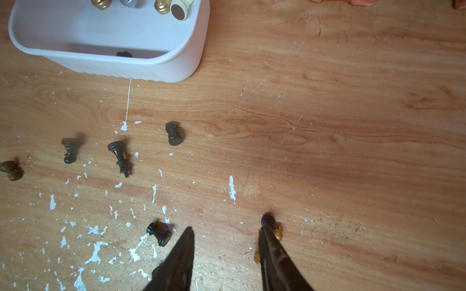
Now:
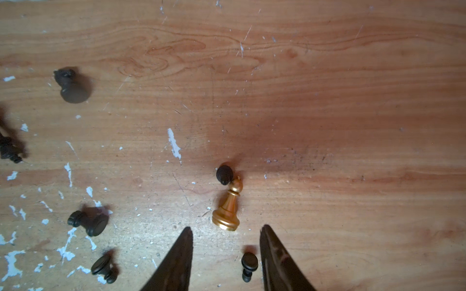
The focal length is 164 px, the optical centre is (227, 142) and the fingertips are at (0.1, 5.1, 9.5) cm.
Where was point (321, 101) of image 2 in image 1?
[356, 180]
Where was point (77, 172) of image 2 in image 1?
[159, 192]
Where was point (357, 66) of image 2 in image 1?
[390, 157]
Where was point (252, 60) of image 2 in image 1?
[301, 138]
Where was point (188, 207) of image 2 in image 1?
[233, 243]
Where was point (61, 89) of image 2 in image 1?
[168, 135]
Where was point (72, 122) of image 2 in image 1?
[166, 157]
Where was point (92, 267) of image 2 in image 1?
[149, 273]
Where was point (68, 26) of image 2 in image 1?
[180, 97]
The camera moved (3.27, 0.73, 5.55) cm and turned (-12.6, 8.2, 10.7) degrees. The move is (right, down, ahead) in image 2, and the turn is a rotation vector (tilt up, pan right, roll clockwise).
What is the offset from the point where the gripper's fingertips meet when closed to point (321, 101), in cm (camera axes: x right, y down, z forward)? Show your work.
In image 1: (356, 180)
Lens distortion: small, but non-square pixels can throw off triangulation
Estimated depth ≈ 15.8 cm
Right of the camera ≈ 9.1 cm
Down from the camera ≈ -3.6 cm
Offset = (right, down, depth) − fingertips = (9.1, -3.6, 15.8) − (0.1, 5.1, 9.5) = (9.0, -8.7, 6.3) cm
If I closed now, would that point be between the fingertips? no
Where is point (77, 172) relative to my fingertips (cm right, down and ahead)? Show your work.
In image 1: (159, 192)
Lens distortion: small
With the camera's turn undone = (159, 192) rotated by (12.6, -8.2, -10.7) degrees = (142, 171)
Parallax in x = 142 − 77 = 65 px
Pixels from centre = 142 − 227 = -85 px
Depth = (focal length × move right − pixels from centre × move ahead) ÷ parallax = (164 × 3.27 − (-85) × 5.55) ÷ 65 = (536.28 − (-471.75)) ÷ 65 = 1008.03 ÷ 65 = 15.5 cm
Right of the camera ≈ -14.3 cm
Down from the camera ≈ 2.7 cm
Offset = (right, down, depth) − fingertips = (-14.3, 2.7, 15.5) − (0.1, 5.1, 9.5) = (-14.4, -2.4, 6.0) cm
If I closed now, would that point be between the fingertips? no
